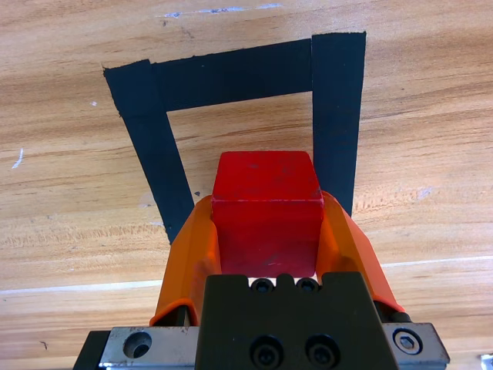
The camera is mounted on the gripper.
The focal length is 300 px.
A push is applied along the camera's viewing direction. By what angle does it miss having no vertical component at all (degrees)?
roughly 55 degrees

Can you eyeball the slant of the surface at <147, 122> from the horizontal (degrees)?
roughly 1 degree

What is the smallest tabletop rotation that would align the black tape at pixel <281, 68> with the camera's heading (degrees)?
roughly 80 degrees

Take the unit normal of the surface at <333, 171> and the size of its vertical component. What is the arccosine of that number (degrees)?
roughly 0 degrees

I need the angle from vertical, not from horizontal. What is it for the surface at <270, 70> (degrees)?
roughly 90 degrees

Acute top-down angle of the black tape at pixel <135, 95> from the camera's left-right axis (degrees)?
roughly 82 degrees

